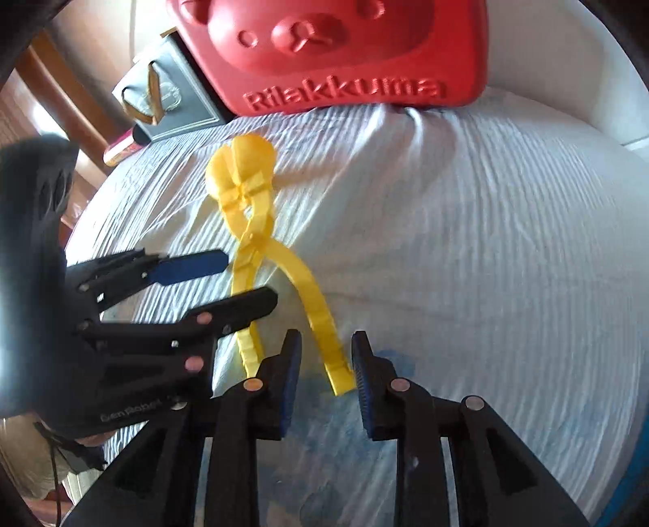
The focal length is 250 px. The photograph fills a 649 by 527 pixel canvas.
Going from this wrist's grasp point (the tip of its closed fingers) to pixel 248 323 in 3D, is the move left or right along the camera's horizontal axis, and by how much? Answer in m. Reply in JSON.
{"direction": "left", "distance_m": 0.038}

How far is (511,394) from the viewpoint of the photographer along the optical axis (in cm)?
9.1

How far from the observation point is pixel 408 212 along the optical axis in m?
0.152

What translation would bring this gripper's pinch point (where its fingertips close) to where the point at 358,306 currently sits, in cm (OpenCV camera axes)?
(1.8, -1.9, 0.7)

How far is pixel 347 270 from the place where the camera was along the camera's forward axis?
14.6 centimetres

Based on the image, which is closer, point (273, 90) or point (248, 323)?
point (248, 323)

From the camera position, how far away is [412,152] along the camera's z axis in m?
0.171

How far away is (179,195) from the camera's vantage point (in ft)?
0.813

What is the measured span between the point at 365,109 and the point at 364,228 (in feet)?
0.534

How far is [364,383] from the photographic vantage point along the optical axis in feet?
0.267

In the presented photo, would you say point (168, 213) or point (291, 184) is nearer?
point (291, 184)

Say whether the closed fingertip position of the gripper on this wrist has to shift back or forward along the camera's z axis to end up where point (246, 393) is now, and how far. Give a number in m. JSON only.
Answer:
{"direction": "back", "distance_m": 0.059}

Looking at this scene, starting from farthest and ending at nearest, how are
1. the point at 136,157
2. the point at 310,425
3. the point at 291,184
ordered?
the point at 136,157 > the point at 291,184 > the point at 310,425

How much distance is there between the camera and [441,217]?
0.145m

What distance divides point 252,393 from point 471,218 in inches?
6.12

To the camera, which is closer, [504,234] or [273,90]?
[504,234]

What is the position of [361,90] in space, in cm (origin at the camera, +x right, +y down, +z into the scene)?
(3.5, -17.0, 18.3)

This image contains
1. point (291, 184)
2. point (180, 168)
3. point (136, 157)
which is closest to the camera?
point (291, 184)

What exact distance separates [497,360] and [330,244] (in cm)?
12.0

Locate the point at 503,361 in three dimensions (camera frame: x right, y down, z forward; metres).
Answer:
(0.095, 0.046, 0.100)

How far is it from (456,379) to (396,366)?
3.3 cm

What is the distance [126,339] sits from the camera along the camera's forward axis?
7.4 centimetres

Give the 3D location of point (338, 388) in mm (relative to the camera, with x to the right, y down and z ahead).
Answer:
(7, 56, 114)

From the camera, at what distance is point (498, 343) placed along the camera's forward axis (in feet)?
0.345

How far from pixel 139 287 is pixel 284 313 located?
3.72 inches

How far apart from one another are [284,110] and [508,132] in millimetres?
240

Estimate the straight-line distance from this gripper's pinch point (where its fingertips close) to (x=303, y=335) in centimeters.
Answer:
1.5
